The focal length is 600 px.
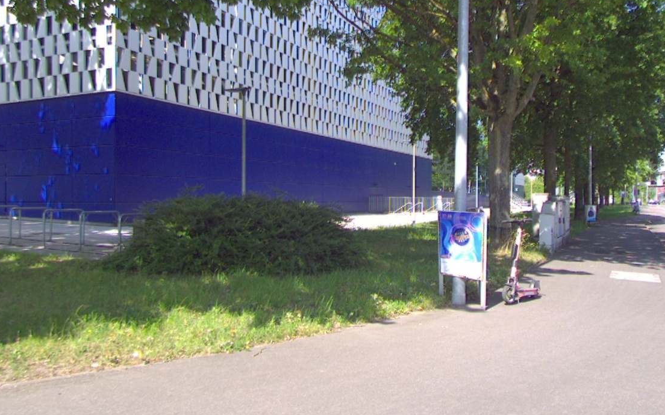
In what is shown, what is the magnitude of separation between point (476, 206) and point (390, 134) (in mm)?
39333

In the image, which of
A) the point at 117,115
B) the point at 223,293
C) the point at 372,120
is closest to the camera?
the point at 223,293

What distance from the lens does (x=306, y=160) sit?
34.8 m

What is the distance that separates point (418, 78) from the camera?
597 inches

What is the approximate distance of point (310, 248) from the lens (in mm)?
10563

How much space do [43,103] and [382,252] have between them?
631 inches

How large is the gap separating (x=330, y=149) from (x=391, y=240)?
2056 centimetres

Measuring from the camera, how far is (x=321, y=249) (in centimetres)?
1055

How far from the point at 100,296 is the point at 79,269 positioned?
3.44 m

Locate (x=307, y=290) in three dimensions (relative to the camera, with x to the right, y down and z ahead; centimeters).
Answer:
(-36, 111, 825)

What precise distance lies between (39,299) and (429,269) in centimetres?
648

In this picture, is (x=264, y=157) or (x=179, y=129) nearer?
(x=179, y=129)

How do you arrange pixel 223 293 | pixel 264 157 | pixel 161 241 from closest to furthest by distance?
1. pixel 223 293
2. pixel 161 241
3. pixel 264 157

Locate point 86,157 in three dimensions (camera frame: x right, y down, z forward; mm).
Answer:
(-9252, -1797, 22008)

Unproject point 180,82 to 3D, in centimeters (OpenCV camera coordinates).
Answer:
(-635, -499, 2453)

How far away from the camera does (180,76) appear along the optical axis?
964 inches

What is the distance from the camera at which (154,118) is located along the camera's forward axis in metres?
23.3

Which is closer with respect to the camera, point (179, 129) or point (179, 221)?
point (179, 221)

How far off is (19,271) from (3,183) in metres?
16.4

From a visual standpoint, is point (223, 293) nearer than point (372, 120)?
Yes

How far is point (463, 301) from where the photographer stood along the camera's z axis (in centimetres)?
828

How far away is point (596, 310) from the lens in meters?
8.17

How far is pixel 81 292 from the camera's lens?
804cm
